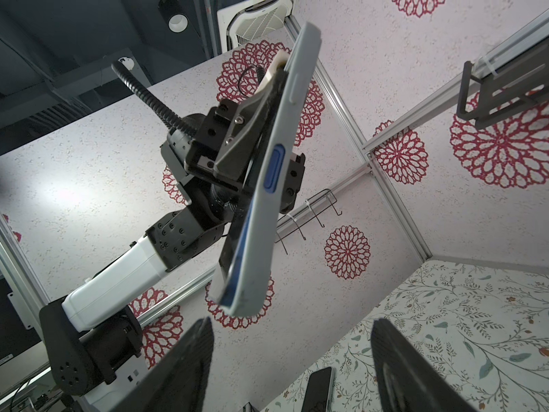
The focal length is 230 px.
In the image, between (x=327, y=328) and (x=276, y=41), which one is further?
(x=276, y=41)

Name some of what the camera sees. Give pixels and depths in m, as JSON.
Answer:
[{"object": "pale grey phone case", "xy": [279, 171], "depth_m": 0.094}]

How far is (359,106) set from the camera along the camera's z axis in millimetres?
747

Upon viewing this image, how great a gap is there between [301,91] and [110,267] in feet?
1.12

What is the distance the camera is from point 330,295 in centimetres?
76.2

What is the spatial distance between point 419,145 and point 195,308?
785 millimetres

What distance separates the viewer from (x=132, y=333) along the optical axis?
0.38 meters

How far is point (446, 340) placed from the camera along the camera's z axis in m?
0.46

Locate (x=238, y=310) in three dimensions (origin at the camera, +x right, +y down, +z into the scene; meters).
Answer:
(-0.012, 0.033, 0.081)

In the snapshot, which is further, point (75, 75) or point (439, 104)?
point (75, 75)

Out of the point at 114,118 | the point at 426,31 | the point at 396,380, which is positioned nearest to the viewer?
the point at 396,380

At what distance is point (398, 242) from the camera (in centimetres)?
80.9

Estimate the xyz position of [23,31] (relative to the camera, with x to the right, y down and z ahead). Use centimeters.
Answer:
(-219.9, -145.1, 220.5)

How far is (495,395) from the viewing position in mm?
330

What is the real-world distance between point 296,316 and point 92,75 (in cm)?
279.7

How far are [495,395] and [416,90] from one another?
22.96 inches

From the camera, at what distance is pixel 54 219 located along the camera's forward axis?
69.9 centimetres

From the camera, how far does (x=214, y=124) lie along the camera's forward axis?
208mm
